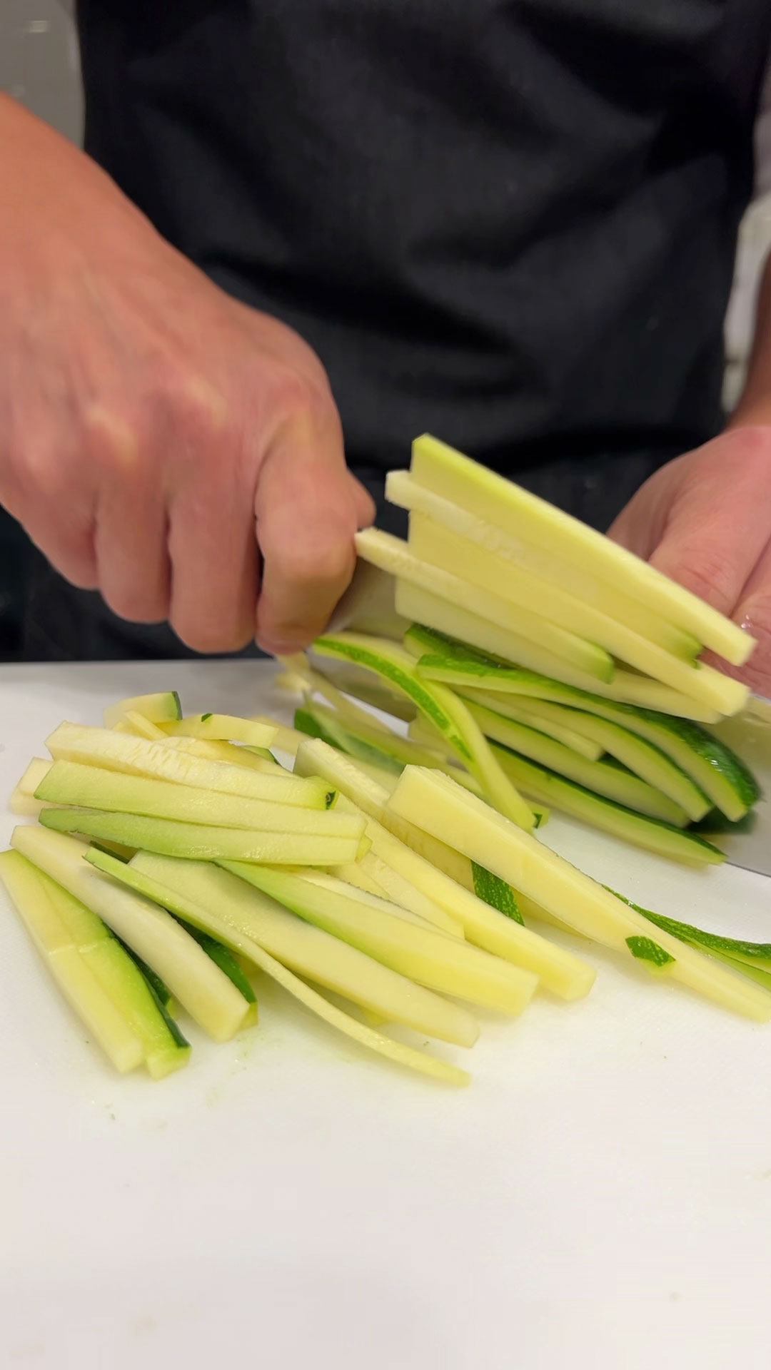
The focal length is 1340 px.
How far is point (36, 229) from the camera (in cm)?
37.8
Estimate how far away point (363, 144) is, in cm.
44.9
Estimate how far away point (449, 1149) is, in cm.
29.4
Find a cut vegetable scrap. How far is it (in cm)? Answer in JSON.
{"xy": [300, 950], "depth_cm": 31.4}
